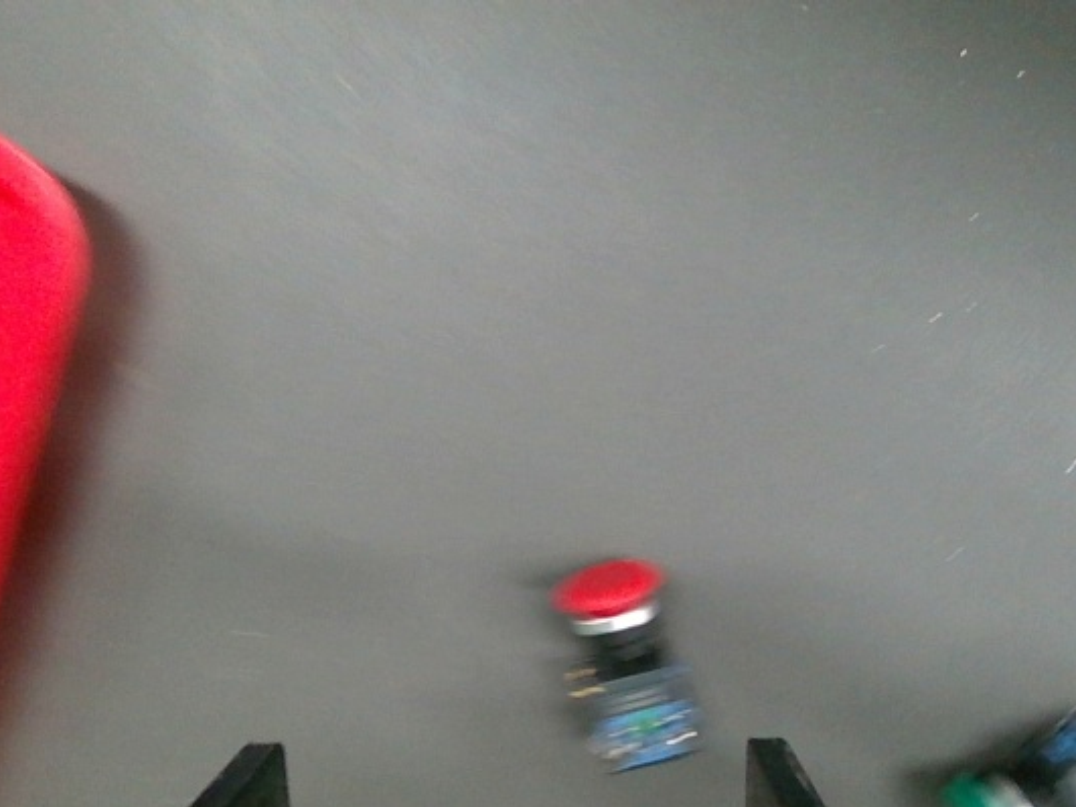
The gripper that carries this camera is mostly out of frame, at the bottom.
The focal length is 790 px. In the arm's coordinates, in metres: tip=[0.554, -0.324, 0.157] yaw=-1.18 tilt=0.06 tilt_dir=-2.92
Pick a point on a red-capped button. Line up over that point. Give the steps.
Red-capped button: pixel (606, 589)
Spot straight below the gripper: (548, 586)
Error right in the picture ~ 0.023 m
Error up in the picture ~ 0.005 m
Picture right, in the arm's axes = (cos(yaw), sin(yaw)) = (cos(-1.18), sin(-1.18)) = (0.381, -0.925)
Picture up, in the arm's axes = (-sin(yaw), cos(yaw)) = (0.925, 0.381)
Move = error right * picture right + error up * picture up = 0.023 * (0.381, -0.925) + 0.005 * (0.925, 0.381) = (0.013, -0.019) m
New position = tip + move = (0.554, -0.324) + (0.013, -0.019) = (0.567, -0.343) m
Length of the move = sqrt(0.013**2 + (-0.019)**2) = 0.023 m
Already lined up (within 0.02 m)? 0.023 >= 0.02, so no
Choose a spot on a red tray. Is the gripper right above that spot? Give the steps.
Red tray: pixel (3, 262)
Spot straight below the gripper: (548, 586)
Error right in the picture ~ -0.206 m
Error up in the picture ~ 0.133 m
Picture right, in the arm's axes = (cos(yaw), sin(yaw)) = (cos(-1.18), sin(-1.18)) = (0.381, -0.925)
Picture up, in the arm's axes = (-sin(yaw), cos(yaw)) = (0.925, 0.381)
Move = error right * picture right + error up * picture up = -0.206 * (0.381, -0.925) + 0.133 * (0.925, 0.381) = (0.045, 0.241) m
New position = tip + move = (0.554, -0.324) + (0.045, 0.241) = (0.599, -0.083) m
Length of the move = sqrt(0.045**2 + 0.241**2) = 0.245 m
Lined up (within 0.02 m)? 0.245 >= 0.02, so no
